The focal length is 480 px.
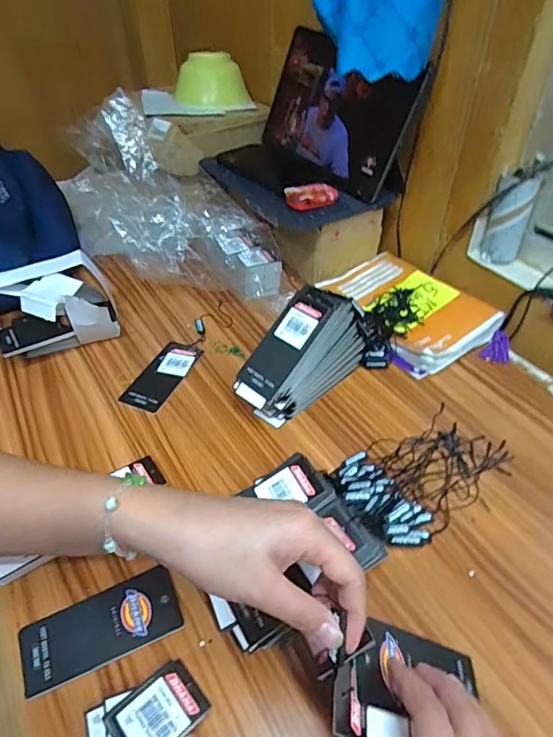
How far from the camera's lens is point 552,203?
567 millimetres

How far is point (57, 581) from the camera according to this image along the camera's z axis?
14.84 inches

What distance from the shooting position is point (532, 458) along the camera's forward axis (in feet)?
1.535

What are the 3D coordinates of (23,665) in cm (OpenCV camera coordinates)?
(-17.4, 20.4, 33.1)

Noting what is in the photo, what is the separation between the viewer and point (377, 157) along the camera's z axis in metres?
0.618

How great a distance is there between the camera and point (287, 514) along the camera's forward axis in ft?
0.866

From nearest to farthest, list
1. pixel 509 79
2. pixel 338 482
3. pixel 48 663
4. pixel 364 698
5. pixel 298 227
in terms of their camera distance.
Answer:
pixel 364 698
pixel 48 663
pixel 338 482
pixel 509 79
pixel 298 227

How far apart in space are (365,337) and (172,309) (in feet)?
0.957

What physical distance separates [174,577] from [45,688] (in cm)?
10.5

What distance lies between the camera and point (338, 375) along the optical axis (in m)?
0.532

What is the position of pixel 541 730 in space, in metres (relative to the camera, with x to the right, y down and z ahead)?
(0.171, 0.234, 0.310)

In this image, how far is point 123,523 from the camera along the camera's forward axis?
0.841 feet

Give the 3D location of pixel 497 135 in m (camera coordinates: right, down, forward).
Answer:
(0.240, -0.254, 0.522)

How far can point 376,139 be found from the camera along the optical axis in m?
0.614

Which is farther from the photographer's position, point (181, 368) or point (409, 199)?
point (409, 199)

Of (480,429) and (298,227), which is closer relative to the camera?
(480,429)

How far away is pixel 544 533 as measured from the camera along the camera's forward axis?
0.413 m

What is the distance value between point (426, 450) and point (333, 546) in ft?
0.793

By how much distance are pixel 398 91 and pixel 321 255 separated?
0.212 m

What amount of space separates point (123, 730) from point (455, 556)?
26.8 cm

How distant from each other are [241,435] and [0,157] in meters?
0.600

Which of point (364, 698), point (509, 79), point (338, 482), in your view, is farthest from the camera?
point (509, 79)

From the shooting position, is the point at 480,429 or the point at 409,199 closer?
the point at 480,429
